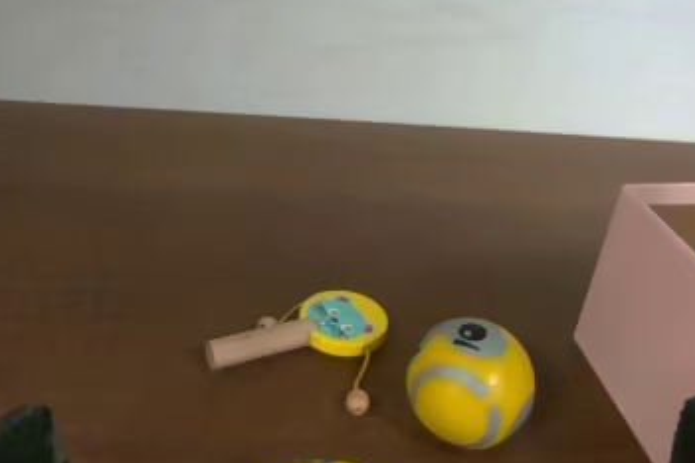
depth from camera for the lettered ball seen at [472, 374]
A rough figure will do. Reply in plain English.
Measured from the camera, the lettered ball seen at [472, 374] is 11 inches away.
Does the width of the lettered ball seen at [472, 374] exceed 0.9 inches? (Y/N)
Y
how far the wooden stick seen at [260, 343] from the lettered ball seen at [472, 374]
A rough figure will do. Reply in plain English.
The wooden stick seen at [260, 343] and the lettered ball seen at [472, 374] sit about 5 inches from each other.
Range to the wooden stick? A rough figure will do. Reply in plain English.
The range from the camera to the wooden stick is 13 inches.
